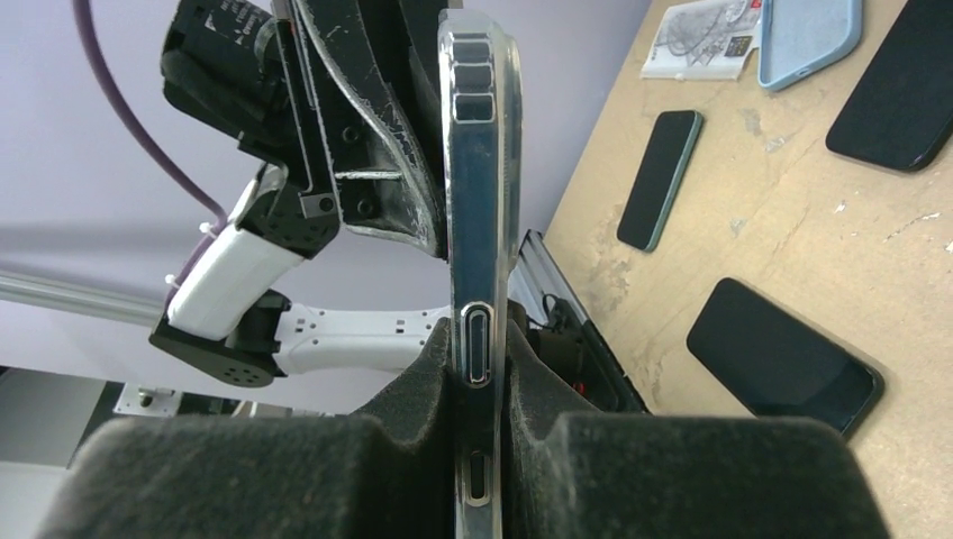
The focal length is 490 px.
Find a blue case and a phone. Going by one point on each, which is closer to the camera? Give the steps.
Blue case: at (811, 28), depth ≈ 37.1 cm
Phone: at (677, 128), depth ≈ 49.2 cm
Depths: 37.1 < 49.2
Answer: blue case
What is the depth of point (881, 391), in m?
0.273
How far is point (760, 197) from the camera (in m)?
0.388
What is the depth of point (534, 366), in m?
0.103
